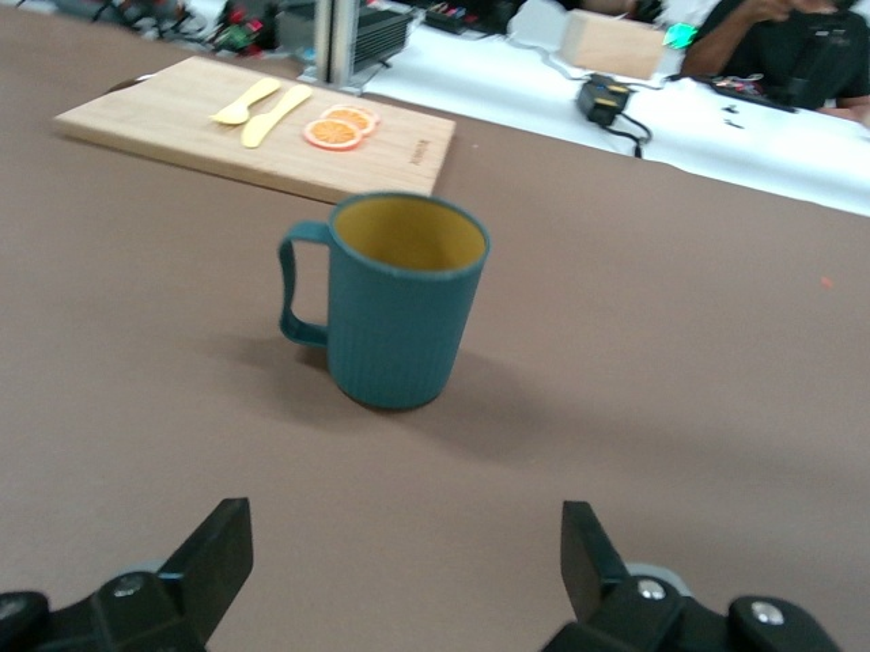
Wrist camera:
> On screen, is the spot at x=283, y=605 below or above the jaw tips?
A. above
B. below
B. below
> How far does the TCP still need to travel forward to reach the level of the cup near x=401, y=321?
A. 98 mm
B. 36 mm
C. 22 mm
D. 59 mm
A. 98 mm
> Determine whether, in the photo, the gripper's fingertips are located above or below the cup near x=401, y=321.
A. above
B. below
B. below
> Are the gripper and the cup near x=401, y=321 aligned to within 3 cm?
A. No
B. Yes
A. No
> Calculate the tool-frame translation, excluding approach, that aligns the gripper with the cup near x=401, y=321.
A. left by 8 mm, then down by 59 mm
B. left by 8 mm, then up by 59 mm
B. left by 8 mm, then up by 59 mm
